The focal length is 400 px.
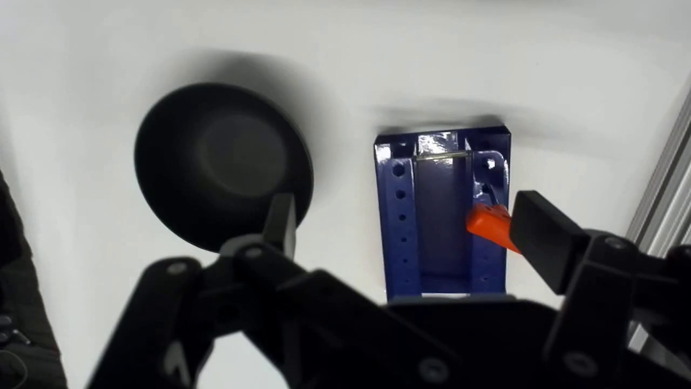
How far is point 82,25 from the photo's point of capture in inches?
17.95

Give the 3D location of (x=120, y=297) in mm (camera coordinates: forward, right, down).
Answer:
(590, -339, 151)

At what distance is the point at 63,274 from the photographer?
0.600 m

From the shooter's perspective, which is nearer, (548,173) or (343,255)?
(548,173)

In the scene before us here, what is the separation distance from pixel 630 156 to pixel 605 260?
355 millimetres

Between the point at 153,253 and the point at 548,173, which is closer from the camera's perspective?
the point at 548,173

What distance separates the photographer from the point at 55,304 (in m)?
0.627

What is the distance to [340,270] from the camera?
493mm

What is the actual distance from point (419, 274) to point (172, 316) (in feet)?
1.141

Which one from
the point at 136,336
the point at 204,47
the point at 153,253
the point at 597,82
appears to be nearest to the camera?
the point at 136,336

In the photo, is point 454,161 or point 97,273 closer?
point 454,161

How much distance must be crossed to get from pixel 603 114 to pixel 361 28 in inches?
9.80

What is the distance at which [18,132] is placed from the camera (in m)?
0.522

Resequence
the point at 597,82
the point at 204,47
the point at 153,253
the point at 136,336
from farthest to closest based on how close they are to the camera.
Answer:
1. the point at 153,253
2. the point at 204,47
3. the point at 597,82
4. the point at 136,336

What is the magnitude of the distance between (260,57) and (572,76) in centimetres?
31.5

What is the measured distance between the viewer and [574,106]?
0.380m

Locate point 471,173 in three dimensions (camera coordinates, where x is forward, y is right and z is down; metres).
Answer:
(0.384, 0.119, -0.022)

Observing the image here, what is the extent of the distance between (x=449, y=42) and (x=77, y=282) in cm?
61.8

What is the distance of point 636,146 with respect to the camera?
381mm

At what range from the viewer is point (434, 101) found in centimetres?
40.8

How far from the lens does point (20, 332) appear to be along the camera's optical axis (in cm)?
173.2

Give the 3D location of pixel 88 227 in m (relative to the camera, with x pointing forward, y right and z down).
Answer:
(0.558, -0.365, 0.043)

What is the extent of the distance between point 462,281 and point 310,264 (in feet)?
0.608
